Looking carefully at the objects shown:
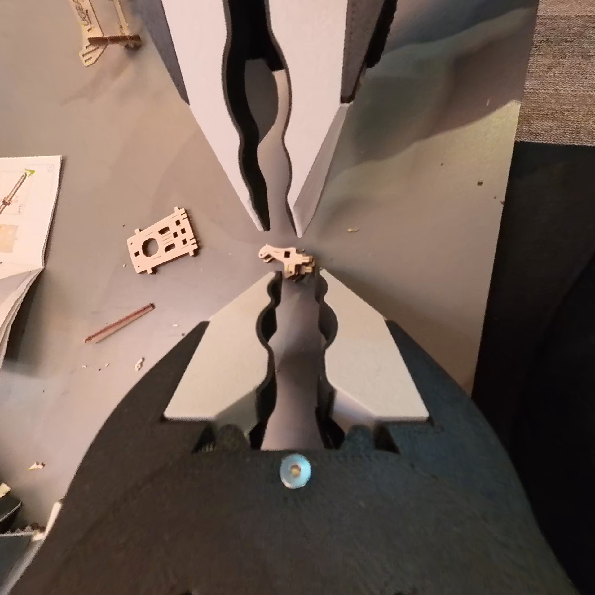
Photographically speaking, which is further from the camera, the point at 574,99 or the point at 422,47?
the point at 574,99

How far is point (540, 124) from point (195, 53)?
1.12 meters

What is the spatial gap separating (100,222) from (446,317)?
0.24m

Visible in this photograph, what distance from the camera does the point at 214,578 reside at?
0.04 m

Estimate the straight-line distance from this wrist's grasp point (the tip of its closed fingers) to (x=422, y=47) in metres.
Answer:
0.16

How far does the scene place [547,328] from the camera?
0.13 metres

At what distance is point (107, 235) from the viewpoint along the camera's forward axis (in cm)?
18.4

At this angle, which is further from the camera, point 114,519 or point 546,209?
point 546,209

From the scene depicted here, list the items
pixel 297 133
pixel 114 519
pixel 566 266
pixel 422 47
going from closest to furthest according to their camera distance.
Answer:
pixel 114 519 → pixel 297 133 → pixel 566 266 → pixel 422 47

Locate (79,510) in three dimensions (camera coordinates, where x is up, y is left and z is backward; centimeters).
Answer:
(-4.0, 4.1, -4.7)

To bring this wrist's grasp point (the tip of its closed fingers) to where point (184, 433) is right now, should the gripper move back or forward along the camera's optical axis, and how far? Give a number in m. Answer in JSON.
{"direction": "back", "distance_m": 0.092}

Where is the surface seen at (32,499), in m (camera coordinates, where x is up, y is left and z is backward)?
(-0.141, 0.184, -0.174)

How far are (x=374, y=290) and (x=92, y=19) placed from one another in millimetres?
263

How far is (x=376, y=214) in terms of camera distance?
0.15 metres

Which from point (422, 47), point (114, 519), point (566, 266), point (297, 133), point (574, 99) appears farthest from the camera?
point (574, 99)

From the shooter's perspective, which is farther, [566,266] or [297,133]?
[566,266]

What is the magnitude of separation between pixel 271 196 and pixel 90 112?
0.555 feet

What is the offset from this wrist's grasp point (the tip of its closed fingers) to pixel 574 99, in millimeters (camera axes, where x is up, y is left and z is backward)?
(582, -835, -602)

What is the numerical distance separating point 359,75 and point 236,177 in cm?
6.4

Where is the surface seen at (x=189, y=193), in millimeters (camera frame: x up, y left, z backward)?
(73, 76, -175)

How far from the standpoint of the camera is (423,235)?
14.6cm

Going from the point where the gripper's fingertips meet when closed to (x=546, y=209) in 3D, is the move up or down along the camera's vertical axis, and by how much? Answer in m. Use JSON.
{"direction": "up", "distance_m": 0.033}

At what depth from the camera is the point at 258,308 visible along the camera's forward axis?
10.1 cm

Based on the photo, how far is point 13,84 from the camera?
0.21 meters

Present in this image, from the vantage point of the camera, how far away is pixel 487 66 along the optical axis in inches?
5.81

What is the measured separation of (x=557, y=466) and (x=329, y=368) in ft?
0.43

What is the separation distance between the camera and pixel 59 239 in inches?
7.51
